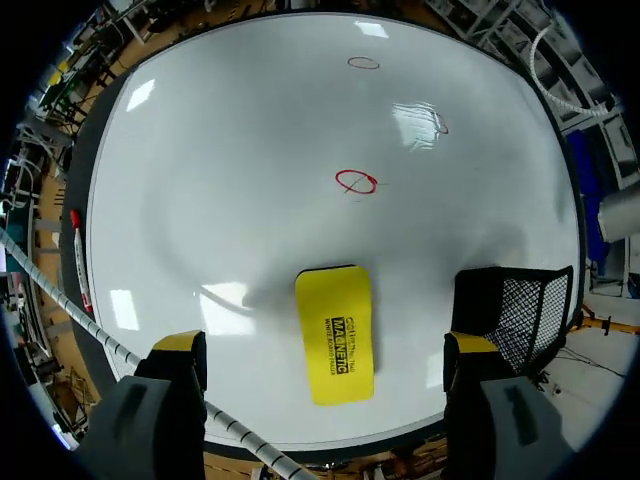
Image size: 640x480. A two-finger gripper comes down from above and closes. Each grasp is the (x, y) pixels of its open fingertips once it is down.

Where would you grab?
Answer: [[290, 340], [378, 328]]

